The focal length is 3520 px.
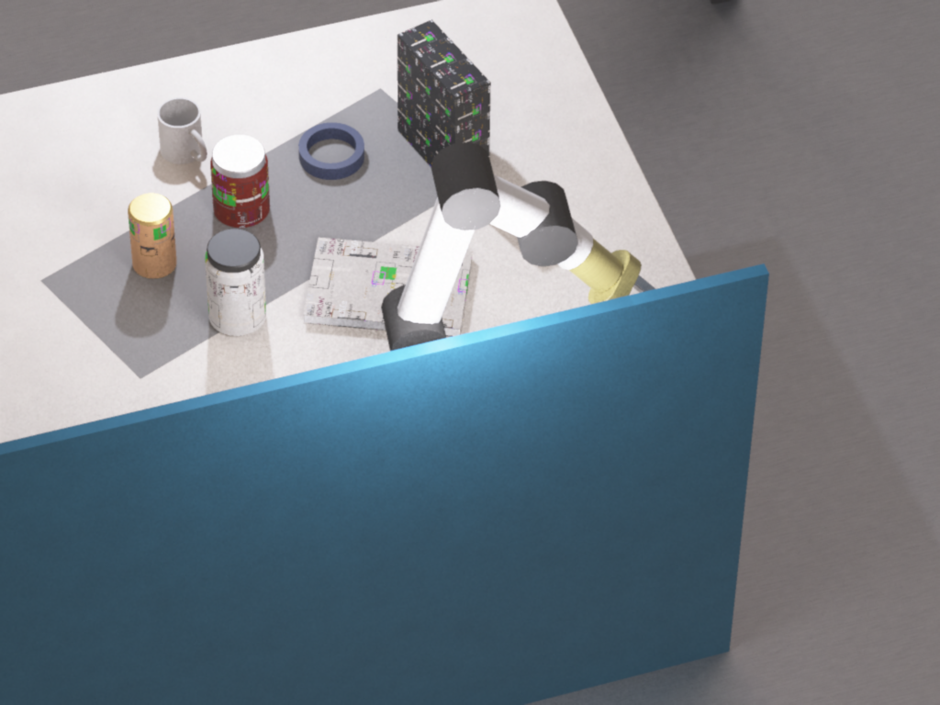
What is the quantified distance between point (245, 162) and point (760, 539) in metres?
1.12

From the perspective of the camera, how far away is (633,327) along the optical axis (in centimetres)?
491.4

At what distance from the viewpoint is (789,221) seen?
20.361ft

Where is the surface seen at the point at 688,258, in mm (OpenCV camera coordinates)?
(382, -164, 6145)

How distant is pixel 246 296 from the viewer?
16.703 ft

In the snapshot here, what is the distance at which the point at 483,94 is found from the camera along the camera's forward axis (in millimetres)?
5232

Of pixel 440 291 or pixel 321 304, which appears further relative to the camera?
pixel 321 304

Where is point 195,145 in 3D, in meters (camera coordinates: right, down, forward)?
(-0.419, -0.316, 5.374)

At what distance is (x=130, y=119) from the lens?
5454 millimetres

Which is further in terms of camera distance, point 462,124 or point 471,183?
point 462,124

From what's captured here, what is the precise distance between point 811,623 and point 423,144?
99.9 cm

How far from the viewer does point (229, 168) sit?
17.106ft

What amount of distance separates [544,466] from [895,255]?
4.235 feet

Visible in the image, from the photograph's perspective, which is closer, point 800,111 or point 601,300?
point 601,300

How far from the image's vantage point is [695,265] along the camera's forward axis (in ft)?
20.12

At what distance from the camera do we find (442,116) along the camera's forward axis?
526.8cm

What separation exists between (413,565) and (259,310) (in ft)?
1.43
